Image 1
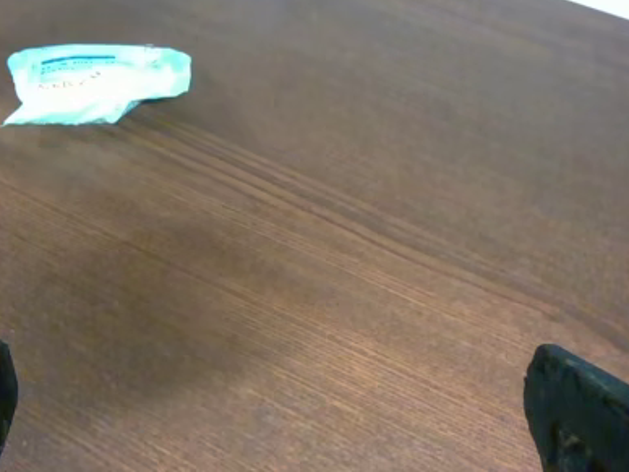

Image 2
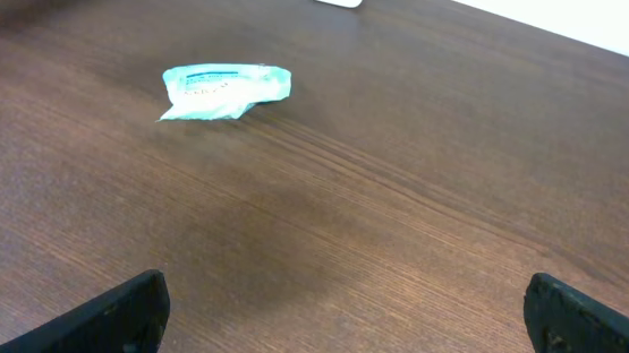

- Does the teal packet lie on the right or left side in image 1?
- Left.
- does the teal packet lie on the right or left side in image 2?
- Left.
